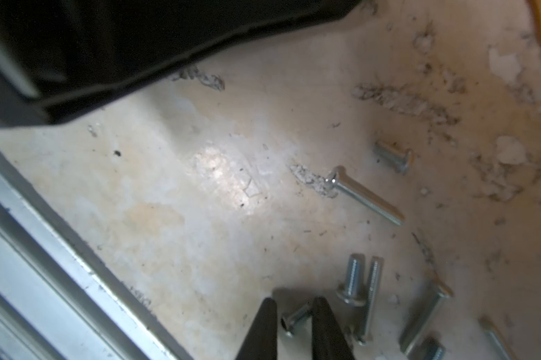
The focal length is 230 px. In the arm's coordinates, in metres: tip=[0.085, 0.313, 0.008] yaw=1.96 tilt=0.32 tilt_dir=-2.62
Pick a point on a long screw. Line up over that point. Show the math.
Long screw: pixel (362, 333)
Going straight down, the gripper lands at: (282, 307)
Gap right in the image ≈ 0.033 m
Gap up in the image ≈ -0.008 m
Image right, in the arm's axes = (cos(yaw), sin(yaw)) = (cos(1.96), sin(1.96)) = (-0.379, 0.925)
Image up, in the arm's axes = (-sin(yaw), cos(yaw)) = (-0.925, -0.379)
Move = gap right * image right + gap up * image up = 0.033 * (-0.379, 0.925) + (-0.008) * (-0.925, -0.379) = (-0.005, 0.034) m
Goal = tip + move = (0.085, 0.313) + (-0.005, 0.034) = (0.080, 0.347) m
Distance to move = sqrt((-0.005)^2 + 0.034^2) = 0.034 m
Lined up to begin with (within 0.02 m)? 0.034 >= 0.02, so no
